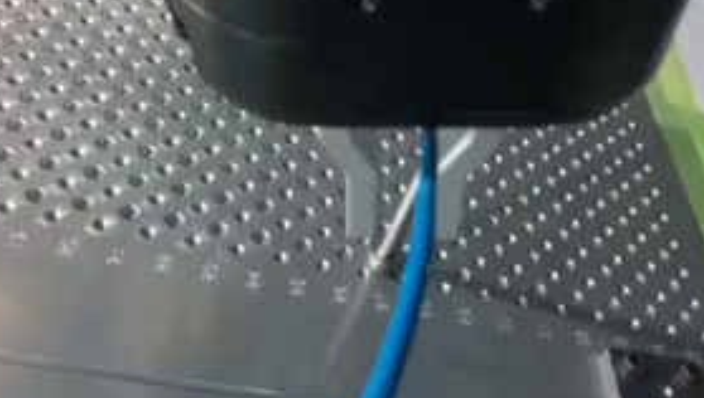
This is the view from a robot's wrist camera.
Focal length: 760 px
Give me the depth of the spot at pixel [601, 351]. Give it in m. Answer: It's about 0.367 m away.
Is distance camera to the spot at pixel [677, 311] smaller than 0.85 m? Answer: yep
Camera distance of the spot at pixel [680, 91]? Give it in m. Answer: Its depth is about 0.547 m.
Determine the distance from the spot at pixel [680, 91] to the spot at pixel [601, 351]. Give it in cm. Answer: It's about 26.0 cm.
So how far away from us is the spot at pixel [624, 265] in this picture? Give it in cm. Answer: That's 41.0 cm.
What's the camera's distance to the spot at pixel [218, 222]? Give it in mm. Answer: Depth: 355 mm.
